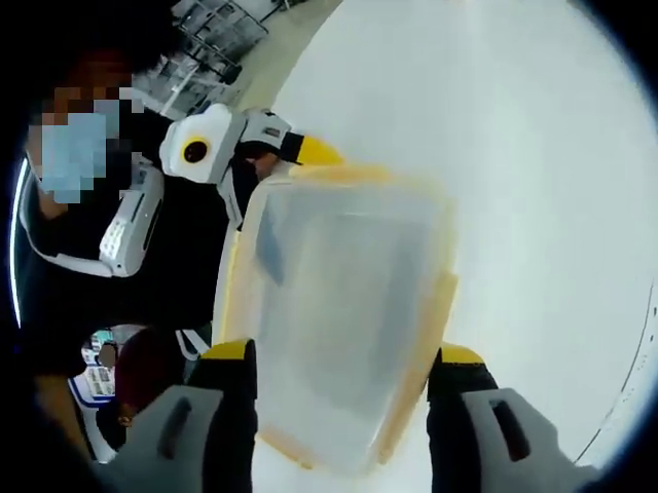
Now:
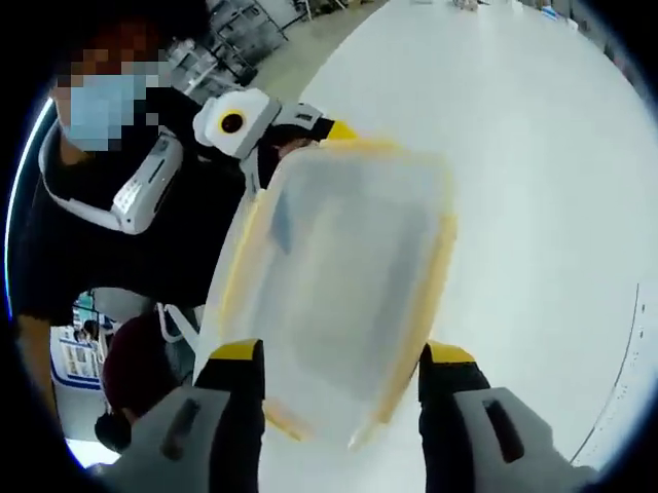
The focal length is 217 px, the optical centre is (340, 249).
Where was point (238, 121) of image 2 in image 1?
[201, 149]
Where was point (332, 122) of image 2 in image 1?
[301, 138]
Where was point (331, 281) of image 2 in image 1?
[328, 315]
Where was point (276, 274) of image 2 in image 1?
[272, 305]
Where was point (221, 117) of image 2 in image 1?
[183, 147]
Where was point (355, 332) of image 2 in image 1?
[356, 366]
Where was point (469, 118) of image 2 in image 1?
[471, 105]
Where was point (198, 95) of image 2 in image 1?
[184, 99]
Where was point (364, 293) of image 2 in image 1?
[363, 327]
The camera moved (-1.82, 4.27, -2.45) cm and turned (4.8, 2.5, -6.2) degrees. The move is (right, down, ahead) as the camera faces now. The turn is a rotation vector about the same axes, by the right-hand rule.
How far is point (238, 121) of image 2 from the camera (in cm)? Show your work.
Same point in image 1: (201, 149)
Lens distortion: too large to triangulate
Depth by eye ≈ 18.3 cm
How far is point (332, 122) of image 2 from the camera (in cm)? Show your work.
Same point in image 1: (301, 138)
Lens distortion: too large to triangulate
Depth by eye ≈ 17.7 cm
